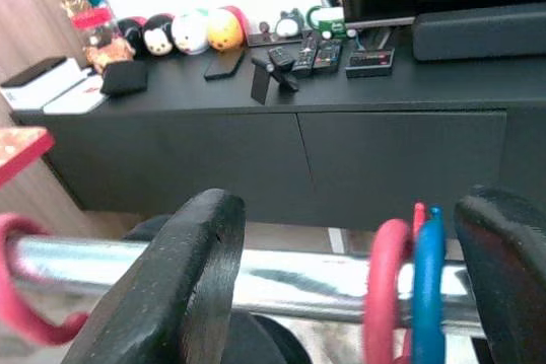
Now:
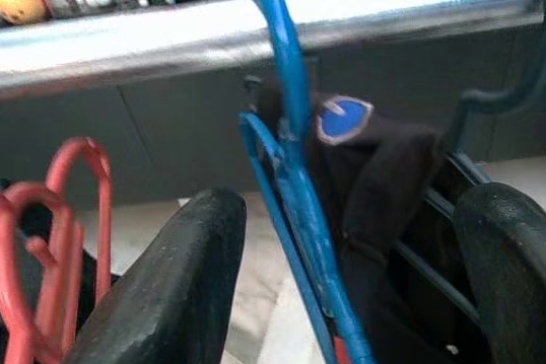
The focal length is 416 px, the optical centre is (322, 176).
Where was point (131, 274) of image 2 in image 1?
on the gripper
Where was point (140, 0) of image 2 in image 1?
[324, 33]
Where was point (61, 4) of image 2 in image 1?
[256, 33]
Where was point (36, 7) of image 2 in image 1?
[237, 36]
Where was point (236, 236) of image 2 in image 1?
on the gripper
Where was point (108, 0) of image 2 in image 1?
[295, 31]
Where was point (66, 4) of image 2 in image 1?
[260, 33]
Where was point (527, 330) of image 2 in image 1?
on the gripper
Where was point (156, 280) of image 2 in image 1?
on the gripper
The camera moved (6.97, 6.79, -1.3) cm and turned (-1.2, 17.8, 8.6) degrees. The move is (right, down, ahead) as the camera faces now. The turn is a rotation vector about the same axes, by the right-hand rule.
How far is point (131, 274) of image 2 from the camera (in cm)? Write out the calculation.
Match in image 1: it moves with the camera, so can't triangulate
Depth by eye: about 6.7 cm
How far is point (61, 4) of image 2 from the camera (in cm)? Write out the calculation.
Match in image 1: (256, 33)
Lens distortion: small
With the camera's turn undone = (256, 33) rotated by (1.2, -17.8, -8.6) degrees = (86, 29)
Shift in x = 86 - 61 = 25 px
Pixels from centre = 86 - 322 = -236 px
Depth = (focal length * move right - pixels from centre * move ahead) / shift = (416 * 6.97 - (-236) * (-1.3)) / 25 = (2899.52 - 306.8) / 25 = 2592.72 / 25 = 103.7 cm
